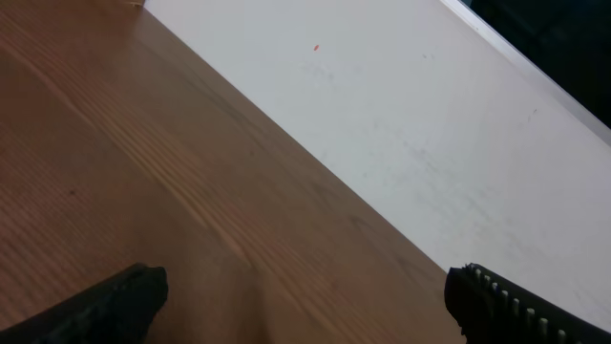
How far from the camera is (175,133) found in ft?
1.34

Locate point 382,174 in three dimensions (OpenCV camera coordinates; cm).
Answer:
(14.7, 0.4, 61.1)

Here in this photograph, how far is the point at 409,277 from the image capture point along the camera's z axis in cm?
52.1

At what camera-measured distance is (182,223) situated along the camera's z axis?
1.018 ft

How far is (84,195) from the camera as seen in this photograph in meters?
0.27

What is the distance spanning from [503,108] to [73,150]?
0.60m

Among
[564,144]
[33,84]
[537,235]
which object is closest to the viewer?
[33,84]

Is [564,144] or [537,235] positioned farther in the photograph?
[537,235]

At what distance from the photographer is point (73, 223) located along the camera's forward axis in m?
0.24

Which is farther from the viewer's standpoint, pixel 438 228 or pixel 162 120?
pixel 438 228

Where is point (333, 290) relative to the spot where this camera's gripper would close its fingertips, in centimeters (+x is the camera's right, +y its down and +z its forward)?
(3.3, 11.0, 28.4)

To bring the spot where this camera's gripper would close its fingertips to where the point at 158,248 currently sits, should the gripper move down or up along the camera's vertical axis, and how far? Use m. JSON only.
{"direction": "down", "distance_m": 0.034}

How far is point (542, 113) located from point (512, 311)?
566 mm

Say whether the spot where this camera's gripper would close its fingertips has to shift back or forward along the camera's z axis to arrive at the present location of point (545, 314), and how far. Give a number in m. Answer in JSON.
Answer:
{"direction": "back", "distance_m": 0.030}

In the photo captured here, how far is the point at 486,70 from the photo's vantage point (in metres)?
0.51

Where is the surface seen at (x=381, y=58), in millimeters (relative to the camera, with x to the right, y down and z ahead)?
(131, -202, 549)

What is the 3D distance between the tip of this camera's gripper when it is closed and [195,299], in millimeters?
203

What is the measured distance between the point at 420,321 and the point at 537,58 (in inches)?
19.02

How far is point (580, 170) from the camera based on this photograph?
518 mm

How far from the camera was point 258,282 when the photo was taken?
316 mm

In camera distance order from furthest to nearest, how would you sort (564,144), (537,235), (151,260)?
(537,235) > (564,144) > (151,260)

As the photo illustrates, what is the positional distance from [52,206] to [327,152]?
460 mm

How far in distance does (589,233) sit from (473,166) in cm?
23.2

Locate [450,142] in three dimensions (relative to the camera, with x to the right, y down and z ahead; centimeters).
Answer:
(25.8, -5.4, 56.0)

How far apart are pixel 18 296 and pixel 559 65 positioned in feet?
2.45

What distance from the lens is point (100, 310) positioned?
72mm
